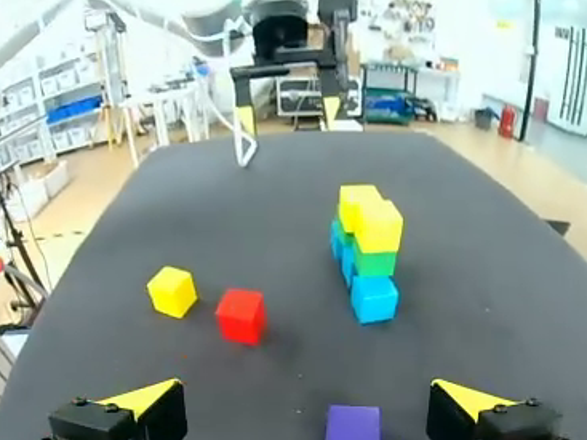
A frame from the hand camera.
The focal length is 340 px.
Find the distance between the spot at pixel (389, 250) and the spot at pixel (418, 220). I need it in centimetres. 18 centimetres
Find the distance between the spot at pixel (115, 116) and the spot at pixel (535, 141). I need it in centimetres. 562 centimetres
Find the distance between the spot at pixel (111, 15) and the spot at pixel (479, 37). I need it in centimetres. 501 centimetres
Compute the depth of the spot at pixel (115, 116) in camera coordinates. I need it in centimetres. 413 centimetres
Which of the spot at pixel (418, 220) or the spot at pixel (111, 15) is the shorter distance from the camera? the spot at pixel (418, 220)
